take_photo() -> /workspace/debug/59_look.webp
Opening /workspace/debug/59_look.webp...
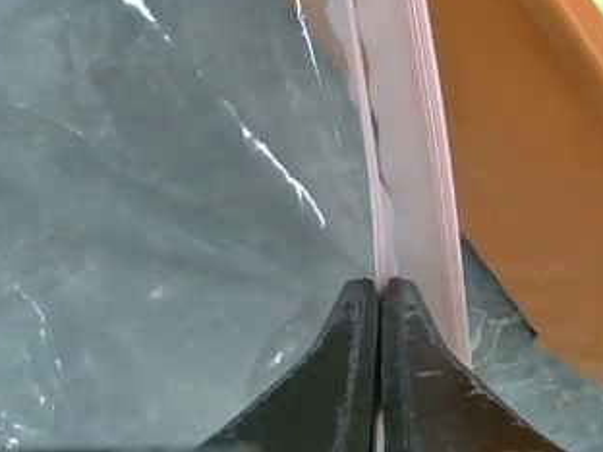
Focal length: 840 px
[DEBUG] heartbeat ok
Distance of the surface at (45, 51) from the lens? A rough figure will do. 30 centimeters
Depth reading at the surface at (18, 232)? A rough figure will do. 30 centimeters
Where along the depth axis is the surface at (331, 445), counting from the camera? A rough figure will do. 8 centimeters
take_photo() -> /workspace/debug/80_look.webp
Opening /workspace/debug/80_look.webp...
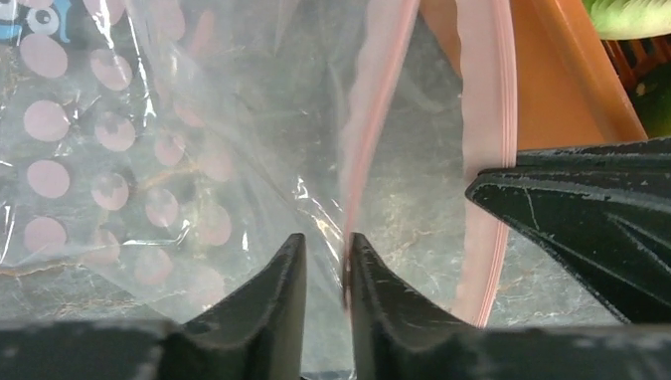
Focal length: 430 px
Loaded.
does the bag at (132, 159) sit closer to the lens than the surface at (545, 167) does no
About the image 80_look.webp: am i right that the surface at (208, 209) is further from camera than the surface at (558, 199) yes
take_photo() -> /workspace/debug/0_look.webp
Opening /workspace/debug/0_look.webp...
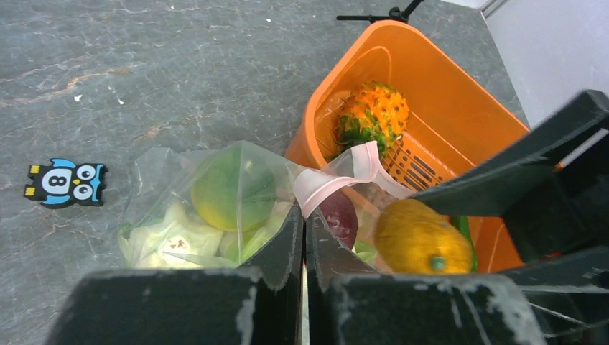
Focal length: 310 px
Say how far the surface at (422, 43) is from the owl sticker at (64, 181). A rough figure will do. 47 centimeters
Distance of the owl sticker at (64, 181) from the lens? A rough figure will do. 34 centimeters
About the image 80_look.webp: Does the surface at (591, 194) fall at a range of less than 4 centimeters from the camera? no
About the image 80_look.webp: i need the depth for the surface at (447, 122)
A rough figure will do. 31 centimeters
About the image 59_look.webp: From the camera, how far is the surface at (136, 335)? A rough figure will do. 31 centimeters
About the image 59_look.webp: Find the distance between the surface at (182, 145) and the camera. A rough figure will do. 32 centimeters
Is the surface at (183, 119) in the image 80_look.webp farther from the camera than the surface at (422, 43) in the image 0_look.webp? no
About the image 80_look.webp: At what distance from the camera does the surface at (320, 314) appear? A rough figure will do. 33 centimeters
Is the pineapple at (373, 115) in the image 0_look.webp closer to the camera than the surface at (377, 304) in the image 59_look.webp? no
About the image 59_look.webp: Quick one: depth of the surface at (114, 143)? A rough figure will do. 31 centimeters
